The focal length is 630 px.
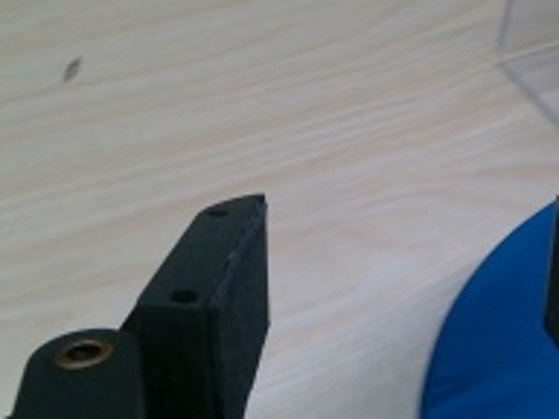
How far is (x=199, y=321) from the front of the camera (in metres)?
0.077

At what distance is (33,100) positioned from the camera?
27.9 cm

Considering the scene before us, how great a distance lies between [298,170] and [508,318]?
0.112m

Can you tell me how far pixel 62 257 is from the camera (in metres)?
0.222

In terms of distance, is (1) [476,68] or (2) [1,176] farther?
(1) [476,68]

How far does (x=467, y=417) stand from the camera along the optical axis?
0.144 metres

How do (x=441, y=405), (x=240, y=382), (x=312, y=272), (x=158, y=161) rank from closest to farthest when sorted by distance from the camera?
(x=240, y=382) < (x=441, y=405) < (x=312, y=272) < (x=158, y=161)

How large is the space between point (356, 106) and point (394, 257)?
0.257ft

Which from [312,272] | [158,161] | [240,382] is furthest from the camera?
[158,161]

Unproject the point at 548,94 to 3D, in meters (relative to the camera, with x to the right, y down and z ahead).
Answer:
(0.113, -0.048, 0.255)

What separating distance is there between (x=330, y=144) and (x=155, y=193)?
0.222 feet

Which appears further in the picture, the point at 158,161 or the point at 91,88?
the point at 91,88

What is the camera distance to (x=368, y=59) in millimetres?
281

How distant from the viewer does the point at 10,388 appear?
0.192 metres

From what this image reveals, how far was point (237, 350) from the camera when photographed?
8.7 cm

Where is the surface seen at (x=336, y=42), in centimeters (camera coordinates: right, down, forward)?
(2.7, -7.6, 29.1)

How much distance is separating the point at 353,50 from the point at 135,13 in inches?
4.18

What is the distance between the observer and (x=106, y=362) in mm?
74

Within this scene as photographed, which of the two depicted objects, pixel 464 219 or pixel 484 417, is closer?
pixel 484 417

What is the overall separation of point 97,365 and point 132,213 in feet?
0.535

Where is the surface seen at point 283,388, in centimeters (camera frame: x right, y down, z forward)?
(0.2, 5.2, 18.2)

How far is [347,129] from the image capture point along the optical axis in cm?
25.3

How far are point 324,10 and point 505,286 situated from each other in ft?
0.650
